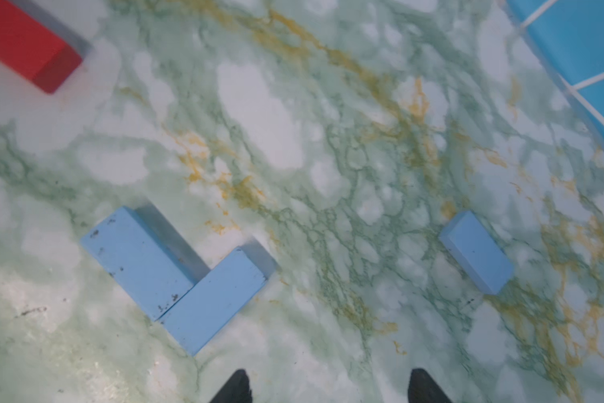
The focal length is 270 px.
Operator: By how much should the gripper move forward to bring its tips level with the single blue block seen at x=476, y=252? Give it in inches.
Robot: 4.9 in
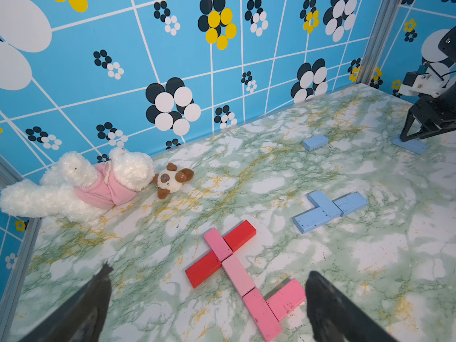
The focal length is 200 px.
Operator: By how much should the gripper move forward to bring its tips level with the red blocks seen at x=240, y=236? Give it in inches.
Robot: 9.2 in
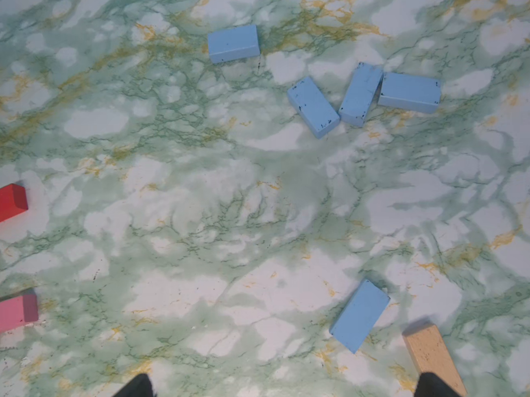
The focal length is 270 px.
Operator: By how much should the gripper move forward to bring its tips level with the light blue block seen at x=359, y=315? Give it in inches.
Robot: 5.4 in
